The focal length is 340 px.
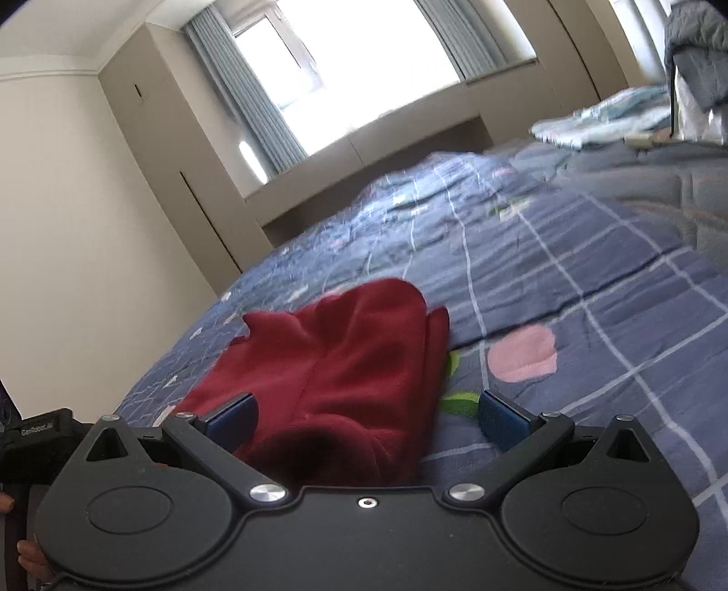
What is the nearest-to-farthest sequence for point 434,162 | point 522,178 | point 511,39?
point 522,178 < point 434,162 < point 511,39

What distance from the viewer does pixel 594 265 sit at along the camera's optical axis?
193 millimetres

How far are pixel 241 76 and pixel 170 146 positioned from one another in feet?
2.336

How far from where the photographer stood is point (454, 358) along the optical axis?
0.638ft

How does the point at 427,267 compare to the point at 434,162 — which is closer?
the point at 427,267

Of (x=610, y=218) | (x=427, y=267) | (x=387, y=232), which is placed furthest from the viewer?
(x=387, y=232)

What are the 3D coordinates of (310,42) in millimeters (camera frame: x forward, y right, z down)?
(1845, -425, -1925)

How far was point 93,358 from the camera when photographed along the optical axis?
1153mm

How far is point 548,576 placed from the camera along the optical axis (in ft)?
0.109

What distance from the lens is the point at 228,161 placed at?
177.7 centimetres

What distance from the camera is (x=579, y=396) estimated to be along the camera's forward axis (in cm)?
12.2

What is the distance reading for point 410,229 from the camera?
506 millimetres

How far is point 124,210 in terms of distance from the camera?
1.556 m

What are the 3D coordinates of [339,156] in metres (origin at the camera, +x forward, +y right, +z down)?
(1.670, -0.160, -0.824)

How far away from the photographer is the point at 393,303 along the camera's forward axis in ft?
0.608

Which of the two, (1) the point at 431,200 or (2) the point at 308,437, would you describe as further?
(1) the point at 431,200

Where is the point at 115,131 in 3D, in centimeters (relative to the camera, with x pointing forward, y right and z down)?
(155.1, -169.5, -120.5)

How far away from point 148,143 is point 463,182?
6.845 feet

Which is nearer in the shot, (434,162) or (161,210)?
(434,162)

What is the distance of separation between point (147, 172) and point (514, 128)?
7.307 feet

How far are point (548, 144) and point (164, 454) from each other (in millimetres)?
1023

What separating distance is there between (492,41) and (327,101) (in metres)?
1.209

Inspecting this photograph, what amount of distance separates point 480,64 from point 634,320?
7.421 ft
